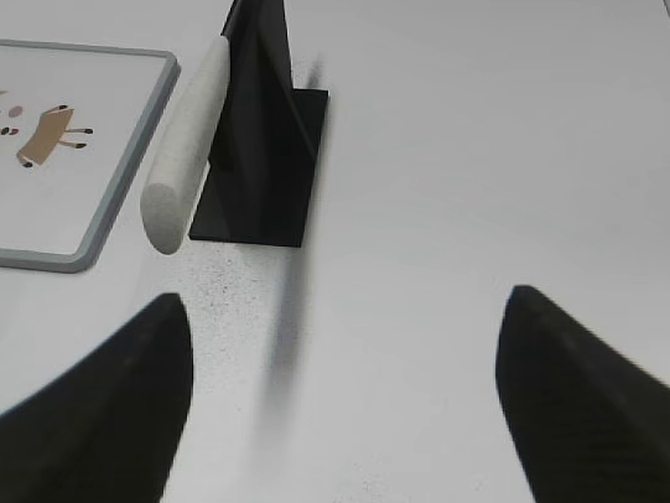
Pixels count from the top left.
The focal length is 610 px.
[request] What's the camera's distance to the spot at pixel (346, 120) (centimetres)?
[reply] 47.8
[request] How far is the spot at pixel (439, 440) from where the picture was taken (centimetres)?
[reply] 34.0
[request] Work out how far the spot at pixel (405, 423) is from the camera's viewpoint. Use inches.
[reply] 13.6
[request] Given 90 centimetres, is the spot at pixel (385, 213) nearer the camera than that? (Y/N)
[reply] Y
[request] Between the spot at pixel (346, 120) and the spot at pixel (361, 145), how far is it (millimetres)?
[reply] 30
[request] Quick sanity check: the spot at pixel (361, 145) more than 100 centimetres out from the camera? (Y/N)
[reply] N
